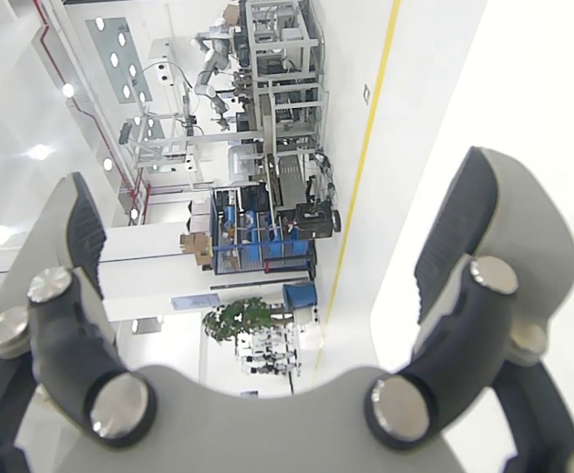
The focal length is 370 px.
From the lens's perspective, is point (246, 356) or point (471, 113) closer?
point (471, 113)

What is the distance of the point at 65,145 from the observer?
565.3 centimetres

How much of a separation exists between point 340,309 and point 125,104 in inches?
196.41

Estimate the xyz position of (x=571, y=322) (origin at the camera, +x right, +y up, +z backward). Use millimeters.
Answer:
(213, -57, -317)

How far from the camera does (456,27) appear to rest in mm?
1508

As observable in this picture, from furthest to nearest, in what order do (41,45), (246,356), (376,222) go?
(246,356)
(41,45)
(376,222)

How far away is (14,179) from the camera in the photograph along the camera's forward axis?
494.9 cm

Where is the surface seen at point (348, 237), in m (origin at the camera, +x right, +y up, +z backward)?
(0.623, 0.050, -3.994)

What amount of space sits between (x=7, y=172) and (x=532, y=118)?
6157mm

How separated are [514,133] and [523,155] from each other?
2.2 cm

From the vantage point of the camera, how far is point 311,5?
3.779 metres

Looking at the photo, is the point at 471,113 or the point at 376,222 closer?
the point at 471,113

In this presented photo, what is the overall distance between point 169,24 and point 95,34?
1257 mm

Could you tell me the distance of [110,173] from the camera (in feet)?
21.932

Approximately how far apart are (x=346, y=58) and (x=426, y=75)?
1.452m

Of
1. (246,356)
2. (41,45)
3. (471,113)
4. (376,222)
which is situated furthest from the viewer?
(246,356)

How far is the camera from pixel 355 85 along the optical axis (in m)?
2.998

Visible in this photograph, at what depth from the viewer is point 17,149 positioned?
15.840 ft

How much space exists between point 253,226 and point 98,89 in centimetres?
368.7

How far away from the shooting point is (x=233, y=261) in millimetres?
5979

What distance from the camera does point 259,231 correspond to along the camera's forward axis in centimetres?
565.3

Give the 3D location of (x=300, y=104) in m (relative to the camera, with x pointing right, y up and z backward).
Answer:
(0.148, 1.550, -4.046)
